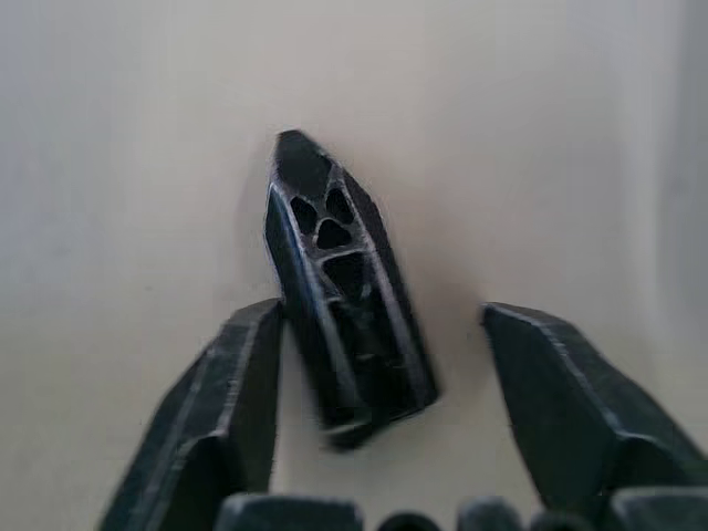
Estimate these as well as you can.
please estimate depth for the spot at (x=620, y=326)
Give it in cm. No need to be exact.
roughly 10 centimeters

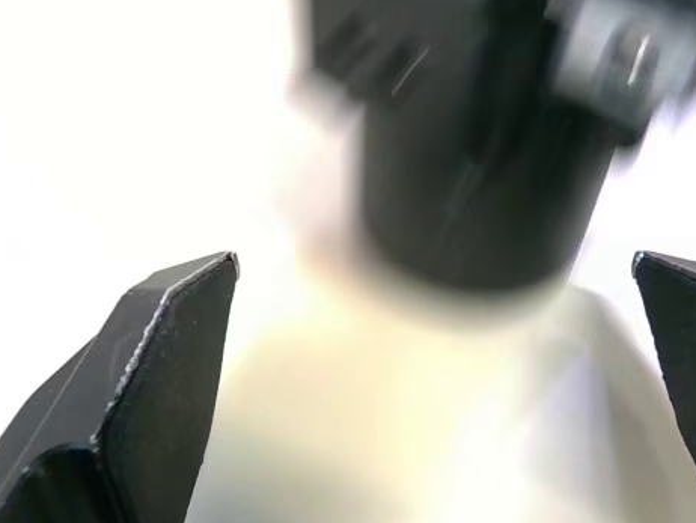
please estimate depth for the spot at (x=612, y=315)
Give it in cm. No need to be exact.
roughly 11 centimeters

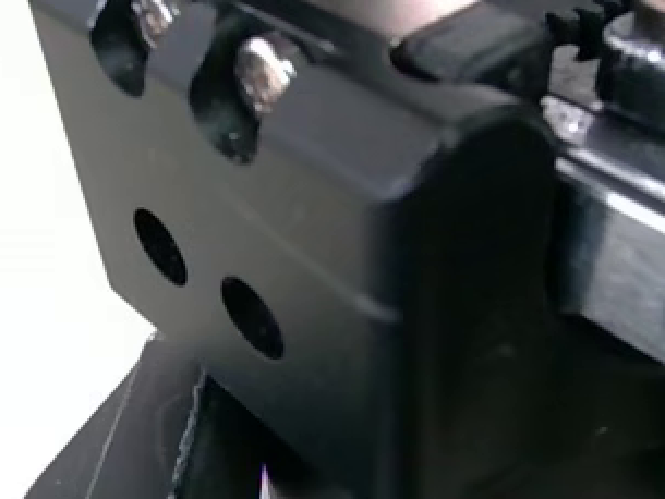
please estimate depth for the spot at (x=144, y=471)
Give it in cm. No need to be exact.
roughly 6 centimeters

